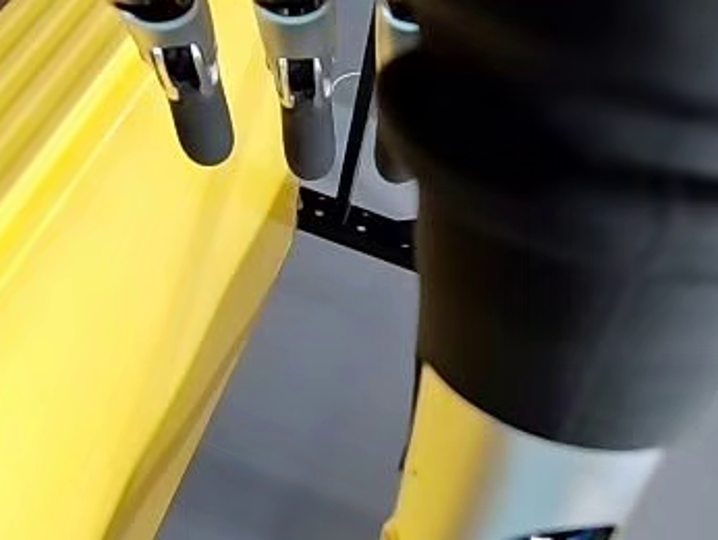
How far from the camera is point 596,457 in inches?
3.19

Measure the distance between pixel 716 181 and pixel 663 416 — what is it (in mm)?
32

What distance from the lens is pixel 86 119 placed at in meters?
0.235

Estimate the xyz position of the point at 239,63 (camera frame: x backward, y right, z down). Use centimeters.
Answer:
(-33.8, -6.1, -10.6)

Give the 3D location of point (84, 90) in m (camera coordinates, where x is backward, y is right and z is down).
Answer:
(-0.235, -0.097, -0.063)

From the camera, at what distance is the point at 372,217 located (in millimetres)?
815

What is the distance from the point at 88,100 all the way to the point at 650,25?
22.4 centimetres

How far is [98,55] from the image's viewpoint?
0.247m

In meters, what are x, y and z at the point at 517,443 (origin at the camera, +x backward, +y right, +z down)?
(-0.084, 0.022, 0.024)

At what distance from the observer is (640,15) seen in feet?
0.167

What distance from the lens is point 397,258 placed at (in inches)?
31.88

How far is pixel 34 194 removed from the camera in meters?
0.217

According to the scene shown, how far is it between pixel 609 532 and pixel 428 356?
2.09 inches

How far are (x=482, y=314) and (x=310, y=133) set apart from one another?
0.347 ft

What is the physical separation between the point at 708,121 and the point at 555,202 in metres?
0.014

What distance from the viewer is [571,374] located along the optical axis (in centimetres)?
7.3

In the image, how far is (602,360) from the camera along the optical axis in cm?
7.0
